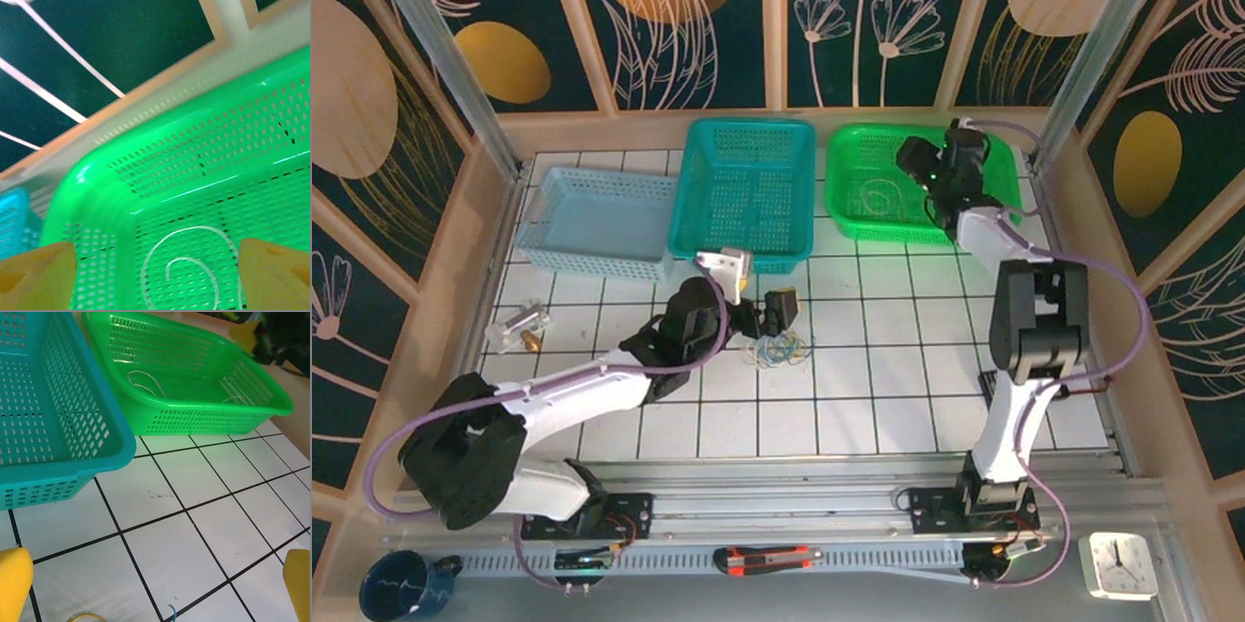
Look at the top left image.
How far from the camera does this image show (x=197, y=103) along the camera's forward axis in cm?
23.5

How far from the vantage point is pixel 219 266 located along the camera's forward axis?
24.0 centimetres

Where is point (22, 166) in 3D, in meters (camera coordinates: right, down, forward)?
(-0.173, 0.015, 0.335)

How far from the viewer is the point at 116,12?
0.715 ft

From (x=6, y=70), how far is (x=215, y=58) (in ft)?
0.656

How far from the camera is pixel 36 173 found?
0.345 m

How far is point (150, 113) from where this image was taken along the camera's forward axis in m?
0.290

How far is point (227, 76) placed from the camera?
270 mm

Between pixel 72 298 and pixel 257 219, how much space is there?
185mm

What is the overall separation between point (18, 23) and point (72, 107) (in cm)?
9.2

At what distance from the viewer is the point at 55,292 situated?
7.5 centimetres

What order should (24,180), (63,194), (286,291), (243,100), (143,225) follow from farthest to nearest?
(24,180) > (143,225) > (63,194) > (243,100) > (286,291)

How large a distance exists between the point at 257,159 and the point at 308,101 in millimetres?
69

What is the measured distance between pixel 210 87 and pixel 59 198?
196 millimetres

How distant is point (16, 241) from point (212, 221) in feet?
0.658

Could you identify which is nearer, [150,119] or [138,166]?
[150,119]

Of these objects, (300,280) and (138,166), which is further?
(138,166)

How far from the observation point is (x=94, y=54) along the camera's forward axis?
241 mm

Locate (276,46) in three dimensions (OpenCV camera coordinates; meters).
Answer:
(0.120, -0.108, 0.259)

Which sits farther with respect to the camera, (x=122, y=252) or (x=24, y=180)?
(x=24, y=180)

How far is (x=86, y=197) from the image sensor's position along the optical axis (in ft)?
0.918

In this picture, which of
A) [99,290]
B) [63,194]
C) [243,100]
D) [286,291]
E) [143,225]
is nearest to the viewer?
[286,291]

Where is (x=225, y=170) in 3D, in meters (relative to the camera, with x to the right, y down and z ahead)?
(0.073, 0.016, 0.273)
